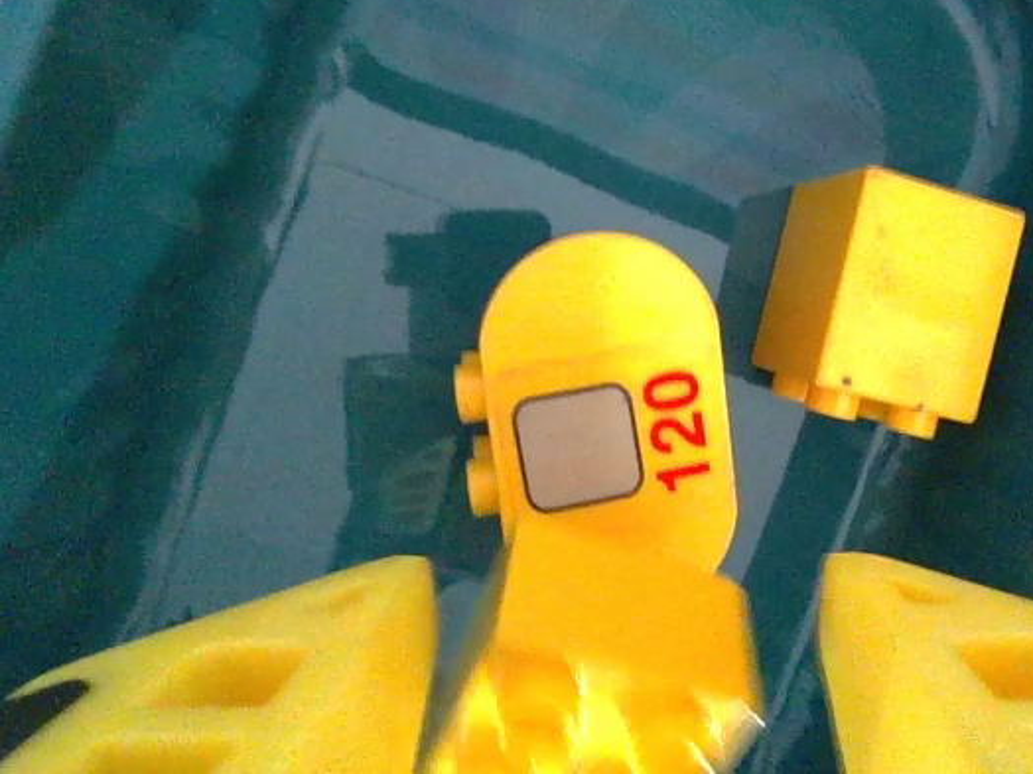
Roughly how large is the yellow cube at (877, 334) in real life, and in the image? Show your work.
True size: about 4.3 cm
Opposite edges: (856, 418), (916, 180)
Apparent size = sqrt((916 - 856)^2 + (418 - 180)^2) = 245 px
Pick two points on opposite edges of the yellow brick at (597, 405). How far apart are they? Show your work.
True size: about 4.1 cm
Opposite edges: (469, 420), (723, 392)
Apparent size = sqrt((723 - 469)^2 + (420 - 392)^2) = 256 px
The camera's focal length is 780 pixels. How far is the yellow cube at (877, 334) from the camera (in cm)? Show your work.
Depth = focal length * true size / apparent size = 780 * 4.3 / 245 = 13.7 cm
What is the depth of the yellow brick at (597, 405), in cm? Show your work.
Depth = focal length * true size / apparent size = 780 * 4.1 / 256 = 12.5 cm
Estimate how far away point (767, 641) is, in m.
0.16
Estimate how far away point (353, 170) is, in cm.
14.3
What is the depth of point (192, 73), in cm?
10.4
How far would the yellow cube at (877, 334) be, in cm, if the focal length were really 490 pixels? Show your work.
Depth = focal length * true size / apparent size = 490 * 4.3 / 245 = 8.6 cm
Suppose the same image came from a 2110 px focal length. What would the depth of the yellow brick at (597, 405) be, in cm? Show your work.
Depth = focal length * true size / apparent size = 2110 * 4.1 / 256 = 33.8 cm
